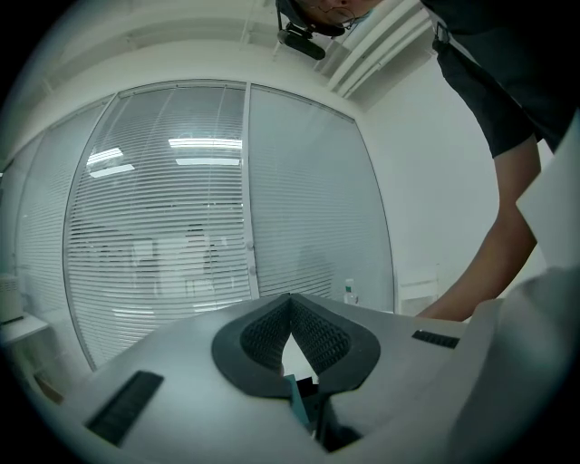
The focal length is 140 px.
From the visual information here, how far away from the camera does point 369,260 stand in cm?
87.3

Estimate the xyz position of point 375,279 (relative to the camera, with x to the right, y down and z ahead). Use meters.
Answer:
(0.626, 0.355, 0.875)

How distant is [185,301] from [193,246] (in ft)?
0.783

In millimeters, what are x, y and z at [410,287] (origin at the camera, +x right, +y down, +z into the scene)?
(964, 455, 843)

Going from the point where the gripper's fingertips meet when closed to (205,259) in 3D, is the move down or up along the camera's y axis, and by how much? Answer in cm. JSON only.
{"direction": "down", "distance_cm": 6.8}

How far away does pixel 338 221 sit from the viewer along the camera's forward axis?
2.668ft

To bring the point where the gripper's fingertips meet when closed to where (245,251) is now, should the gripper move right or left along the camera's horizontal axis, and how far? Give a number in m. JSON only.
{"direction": "left", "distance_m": 0.208}

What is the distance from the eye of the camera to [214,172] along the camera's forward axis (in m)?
0.587

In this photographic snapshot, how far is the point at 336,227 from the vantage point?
800 millimetres

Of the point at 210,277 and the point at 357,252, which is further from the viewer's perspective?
the point at 357,252

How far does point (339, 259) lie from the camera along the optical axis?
0.772 m

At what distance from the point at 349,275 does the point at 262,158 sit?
2.803 feet

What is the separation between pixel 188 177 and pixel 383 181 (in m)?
1.424

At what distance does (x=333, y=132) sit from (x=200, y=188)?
1.064 m

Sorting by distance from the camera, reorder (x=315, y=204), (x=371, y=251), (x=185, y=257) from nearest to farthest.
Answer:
(x=185, y=257)
(x=315, y=204)
(x=371, y=251)

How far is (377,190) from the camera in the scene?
3.423 ft

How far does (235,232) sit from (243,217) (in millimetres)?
79

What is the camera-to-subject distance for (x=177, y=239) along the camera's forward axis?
48.7 cm

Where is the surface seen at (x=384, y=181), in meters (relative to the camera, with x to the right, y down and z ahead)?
(0.842, -0.441, 1.036)

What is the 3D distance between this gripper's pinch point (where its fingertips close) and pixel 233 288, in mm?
542

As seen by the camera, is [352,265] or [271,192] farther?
[352,265]

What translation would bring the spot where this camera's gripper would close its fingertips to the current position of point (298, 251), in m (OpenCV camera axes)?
(0.036, 0.049, 0.574)

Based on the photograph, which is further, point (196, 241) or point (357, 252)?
point (357, 252)

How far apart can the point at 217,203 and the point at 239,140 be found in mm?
389

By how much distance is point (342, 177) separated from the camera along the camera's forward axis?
0.892m

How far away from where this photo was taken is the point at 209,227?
549mm

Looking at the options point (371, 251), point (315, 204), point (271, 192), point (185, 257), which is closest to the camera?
point (185, 257)
